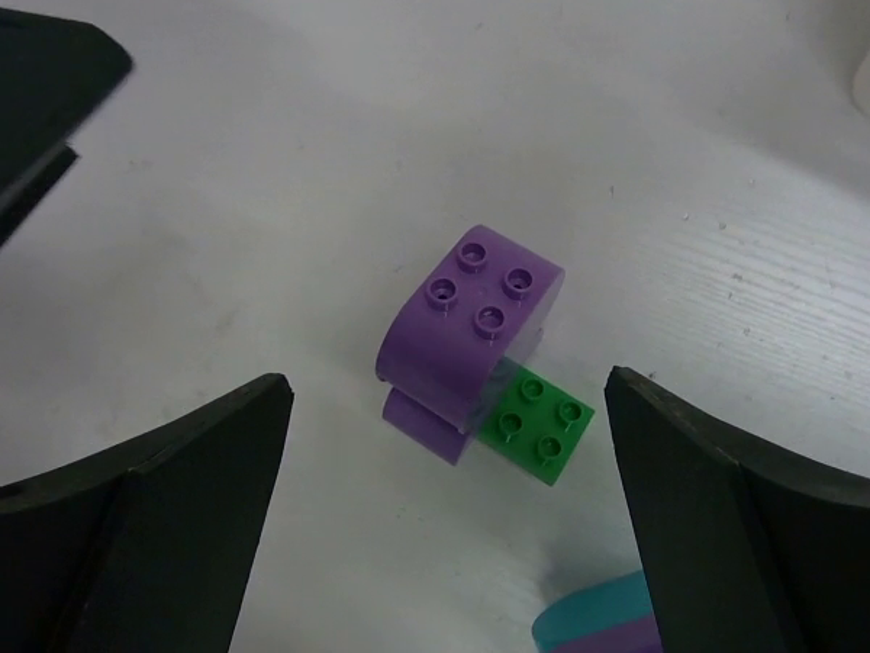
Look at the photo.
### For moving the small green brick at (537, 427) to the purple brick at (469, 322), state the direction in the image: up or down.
Up

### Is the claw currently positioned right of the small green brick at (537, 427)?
No

